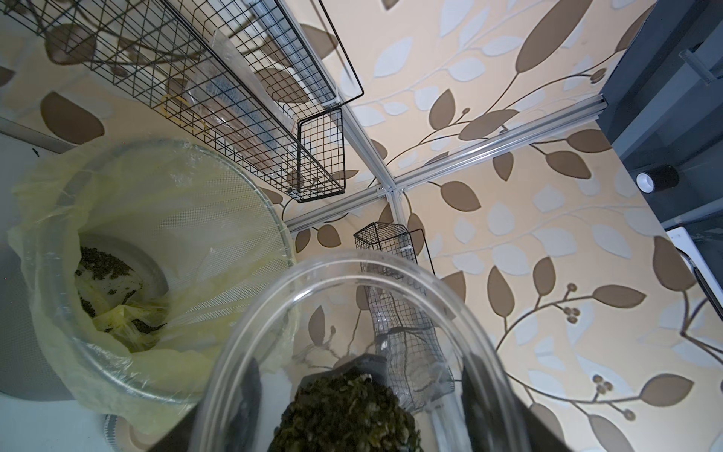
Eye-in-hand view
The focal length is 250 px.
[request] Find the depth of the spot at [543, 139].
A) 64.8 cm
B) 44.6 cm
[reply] A)
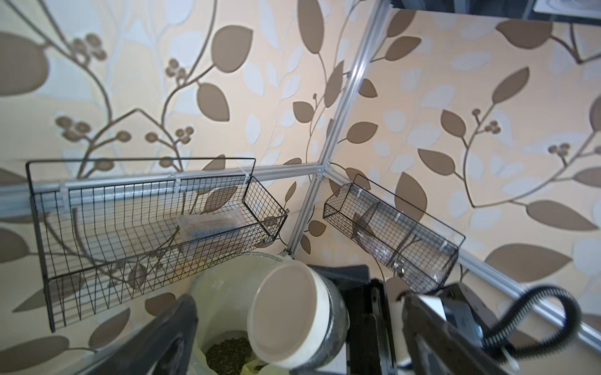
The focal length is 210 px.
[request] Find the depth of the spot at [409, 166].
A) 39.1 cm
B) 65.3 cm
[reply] B)
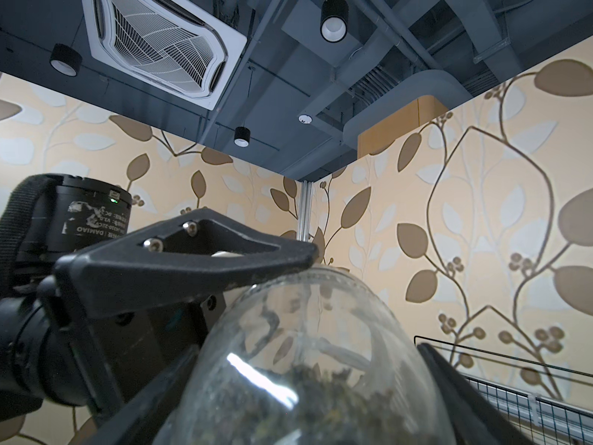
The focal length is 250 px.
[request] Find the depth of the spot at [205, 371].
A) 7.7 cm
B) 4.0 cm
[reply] A)
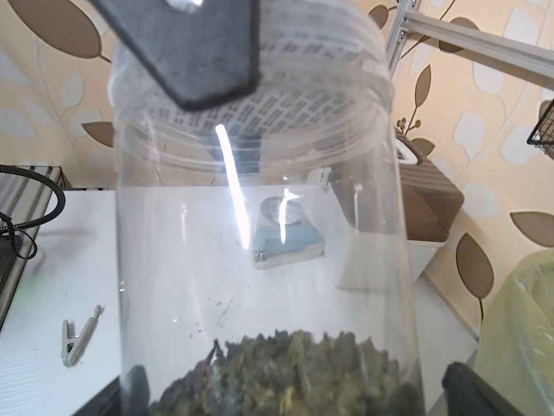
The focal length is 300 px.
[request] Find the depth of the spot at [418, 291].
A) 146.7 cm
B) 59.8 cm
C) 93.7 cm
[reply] B)
